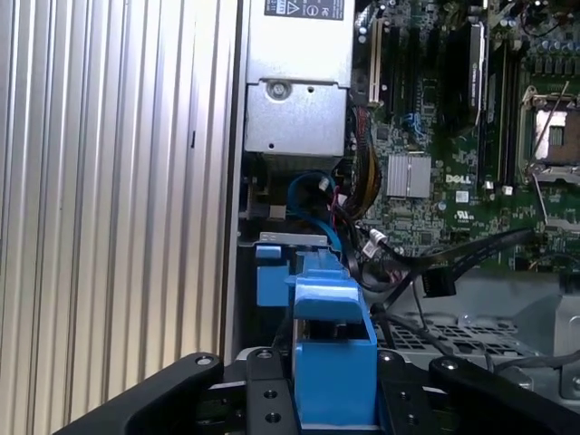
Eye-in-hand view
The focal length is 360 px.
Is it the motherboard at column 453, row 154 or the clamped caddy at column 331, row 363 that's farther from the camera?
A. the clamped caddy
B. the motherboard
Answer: B
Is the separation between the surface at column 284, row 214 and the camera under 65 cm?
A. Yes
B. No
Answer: A
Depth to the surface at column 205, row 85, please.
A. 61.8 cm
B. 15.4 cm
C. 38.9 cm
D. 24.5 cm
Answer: C
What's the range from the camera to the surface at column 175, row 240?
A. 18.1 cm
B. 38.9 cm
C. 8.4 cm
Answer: B
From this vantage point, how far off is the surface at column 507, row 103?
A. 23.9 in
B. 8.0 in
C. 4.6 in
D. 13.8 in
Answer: D
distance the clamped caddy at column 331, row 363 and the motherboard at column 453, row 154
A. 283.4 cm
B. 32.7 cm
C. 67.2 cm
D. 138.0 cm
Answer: B
